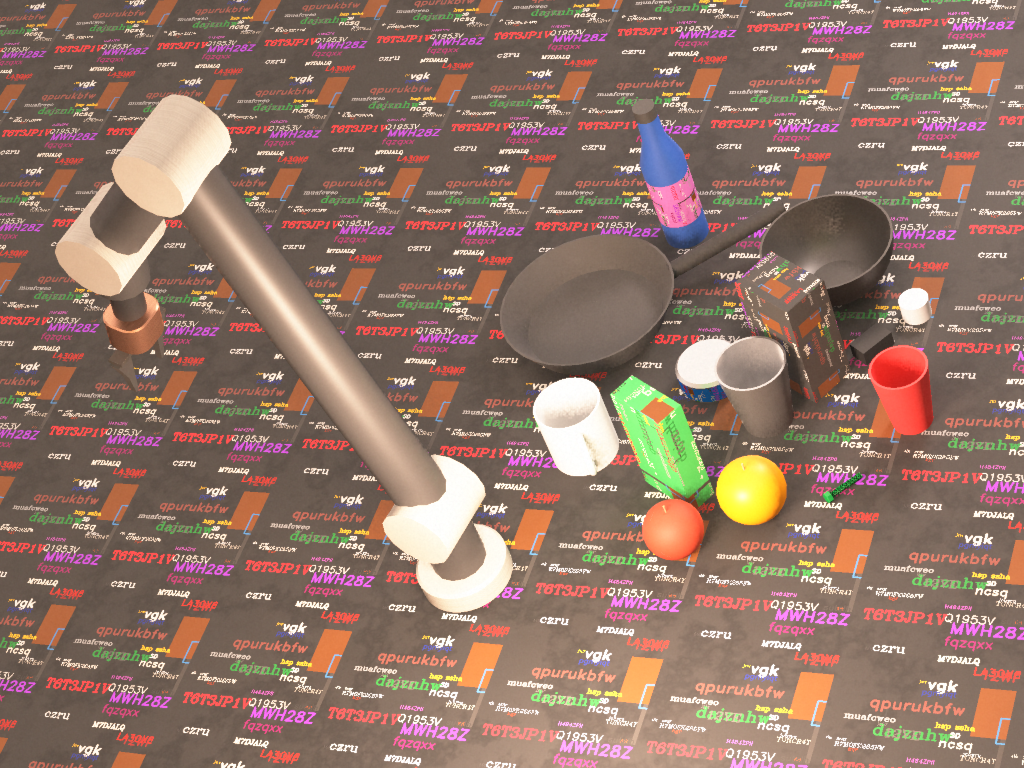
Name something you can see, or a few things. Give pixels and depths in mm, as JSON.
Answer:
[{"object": "mug", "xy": [576, 426], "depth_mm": 2943}, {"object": "pan", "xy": [602, 297], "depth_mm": 3211}]

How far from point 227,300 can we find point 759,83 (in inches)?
32.48

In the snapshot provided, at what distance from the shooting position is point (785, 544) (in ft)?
9.292

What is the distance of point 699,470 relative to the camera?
9.455ft

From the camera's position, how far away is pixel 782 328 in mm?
2897

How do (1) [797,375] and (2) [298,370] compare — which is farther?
(1) [797,375]

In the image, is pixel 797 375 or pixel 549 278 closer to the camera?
pixel 797 375

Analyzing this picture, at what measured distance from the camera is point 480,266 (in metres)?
3.335

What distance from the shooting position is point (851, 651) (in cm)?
269.8

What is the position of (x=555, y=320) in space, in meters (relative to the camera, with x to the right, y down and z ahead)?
(0.058, -0.085, 3.208)

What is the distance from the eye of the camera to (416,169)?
352.4 cm

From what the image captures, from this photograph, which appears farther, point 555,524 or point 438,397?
point 438,397

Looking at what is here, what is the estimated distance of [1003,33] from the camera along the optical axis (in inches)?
131.15

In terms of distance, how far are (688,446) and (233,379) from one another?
77.3 centimetres

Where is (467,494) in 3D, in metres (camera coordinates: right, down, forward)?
(-0.053, 0.131, 2.840)

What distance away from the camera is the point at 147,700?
9.756ft

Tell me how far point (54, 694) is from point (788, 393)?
0.999m

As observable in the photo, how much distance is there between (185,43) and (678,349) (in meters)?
1.231
